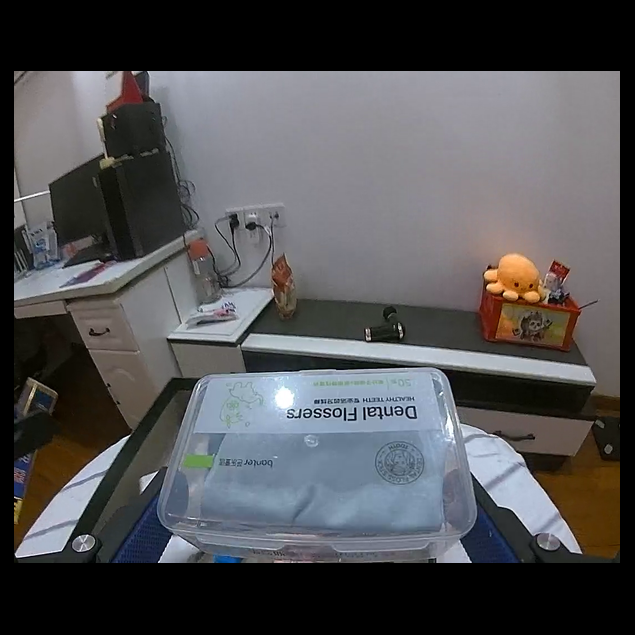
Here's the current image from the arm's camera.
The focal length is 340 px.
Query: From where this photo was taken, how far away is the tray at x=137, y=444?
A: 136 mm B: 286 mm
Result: B
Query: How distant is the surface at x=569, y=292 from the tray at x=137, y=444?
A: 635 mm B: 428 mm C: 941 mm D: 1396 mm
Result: D
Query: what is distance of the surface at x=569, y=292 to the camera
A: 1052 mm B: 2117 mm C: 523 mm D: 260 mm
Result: A
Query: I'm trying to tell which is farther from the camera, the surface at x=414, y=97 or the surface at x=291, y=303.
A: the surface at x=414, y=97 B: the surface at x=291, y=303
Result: B
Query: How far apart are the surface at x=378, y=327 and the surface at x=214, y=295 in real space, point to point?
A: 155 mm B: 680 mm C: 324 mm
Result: B
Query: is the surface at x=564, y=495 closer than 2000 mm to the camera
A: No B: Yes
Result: B
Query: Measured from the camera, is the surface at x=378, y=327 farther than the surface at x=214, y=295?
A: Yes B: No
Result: B
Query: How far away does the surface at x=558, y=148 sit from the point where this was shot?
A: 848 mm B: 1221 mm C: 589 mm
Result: A
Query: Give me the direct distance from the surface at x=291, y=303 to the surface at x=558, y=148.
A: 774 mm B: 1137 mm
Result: B
